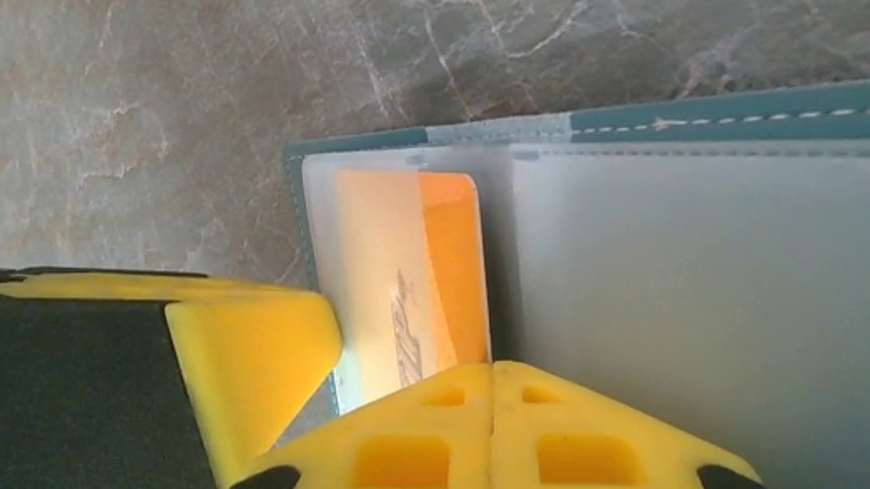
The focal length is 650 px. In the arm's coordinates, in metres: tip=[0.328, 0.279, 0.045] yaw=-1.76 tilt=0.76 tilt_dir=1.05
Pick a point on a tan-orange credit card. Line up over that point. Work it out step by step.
Tan-orange credit card: pixel (413, 316)
Spot straight below the gripper: (560, 353)
Gap right in the image ≈ -0.026 m
Gap up in the image ≈ 0.001 m
Image right, in the arm's axes = (cos(yaw), sin(yaw)) = (cos(-1.76), sin(-1.76)) = (-0.188, -0.982)
Image up, in the arm's axes = (-sin(yaw), cos(yaw)) = (0.982, -0.188)
Move = gap right * image right + gap up * image up = -0.026 * (-0.188, -0.982) + 0.001 * (0.982, -0.188) = (0.006, 0.025) m
New position = tip + move = (0.328, 0.279) + (0.006, 0.025) = (0.334, 0.304) m
Distance to move = sqrt(0.006^2 + 0.025^2) = 0.026 m
Lined up to begin with (within 0.02 m)? 0.026 >= 0.02, so no
